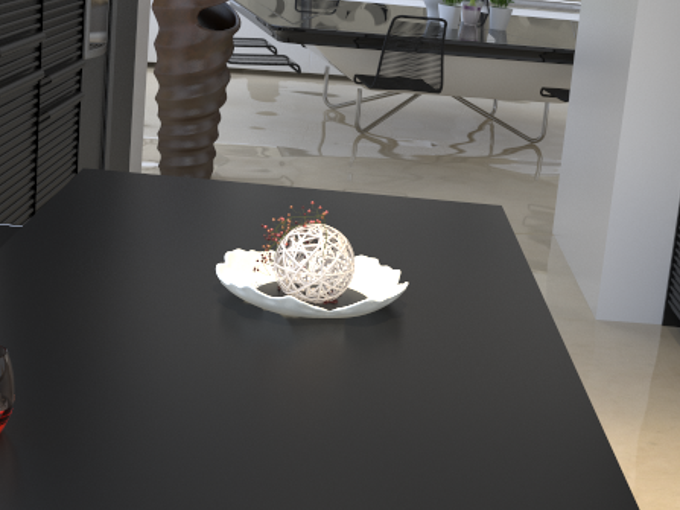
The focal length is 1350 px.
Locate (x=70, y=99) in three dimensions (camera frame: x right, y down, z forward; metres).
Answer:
(-0.96, -0.56, 4.93)

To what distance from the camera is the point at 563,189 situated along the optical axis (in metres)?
6.59

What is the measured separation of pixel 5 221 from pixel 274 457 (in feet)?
9.18

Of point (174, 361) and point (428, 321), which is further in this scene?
point (428, 321)

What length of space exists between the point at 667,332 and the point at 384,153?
11.7 ft

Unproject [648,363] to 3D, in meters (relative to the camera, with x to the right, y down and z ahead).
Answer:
(1.14, 0.40, 4.91)

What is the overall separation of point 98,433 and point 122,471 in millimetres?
120

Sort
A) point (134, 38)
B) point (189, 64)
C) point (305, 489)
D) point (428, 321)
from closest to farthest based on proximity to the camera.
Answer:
1. point (305, 489)
2. point (428, 321)
3. point (134, 38)
4. point (189, 64)

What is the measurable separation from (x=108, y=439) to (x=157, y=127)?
23.4ft

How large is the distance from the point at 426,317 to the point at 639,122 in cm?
309

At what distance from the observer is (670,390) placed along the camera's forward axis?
15.2 feet

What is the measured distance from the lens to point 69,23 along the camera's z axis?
16.0ft

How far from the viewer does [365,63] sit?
8677mm

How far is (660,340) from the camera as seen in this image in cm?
520

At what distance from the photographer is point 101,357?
6.65 feet

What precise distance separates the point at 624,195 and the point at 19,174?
2.30 metres

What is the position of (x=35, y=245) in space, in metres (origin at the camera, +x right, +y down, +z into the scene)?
(-0.56, -0.02, 2.58)

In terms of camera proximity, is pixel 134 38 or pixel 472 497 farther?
pixel 134 38

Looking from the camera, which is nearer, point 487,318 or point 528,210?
point 487,318

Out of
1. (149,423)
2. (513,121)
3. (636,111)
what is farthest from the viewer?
(513,121)

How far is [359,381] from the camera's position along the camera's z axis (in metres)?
2.01

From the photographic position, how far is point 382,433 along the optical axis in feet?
5.98

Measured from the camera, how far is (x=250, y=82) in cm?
1107
